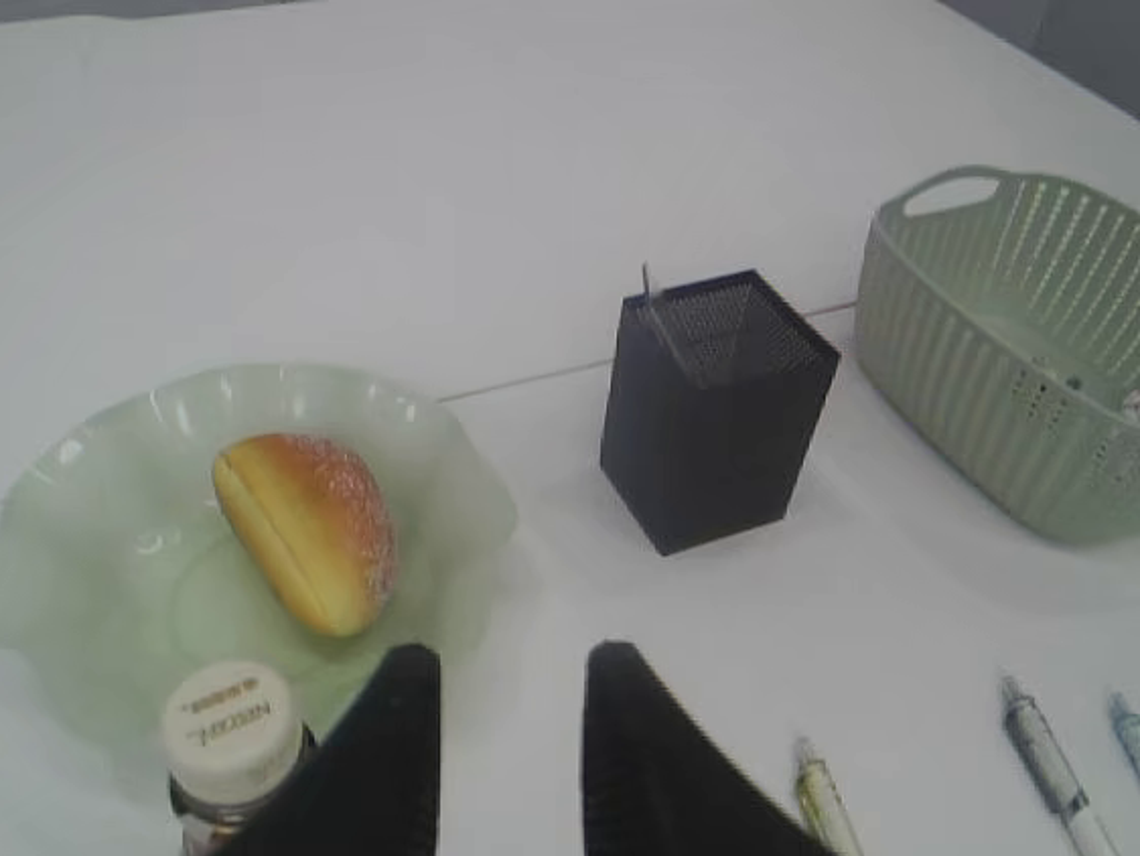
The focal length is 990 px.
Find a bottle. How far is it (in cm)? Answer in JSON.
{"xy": [236, 739], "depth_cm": 23.5}
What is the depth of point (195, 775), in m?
0.23
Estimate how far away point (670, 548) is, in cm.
48.5
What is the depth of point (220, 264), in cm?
65.4
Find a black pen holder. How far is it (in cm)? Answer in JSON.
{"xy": [723, 374], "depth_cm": 41.7}
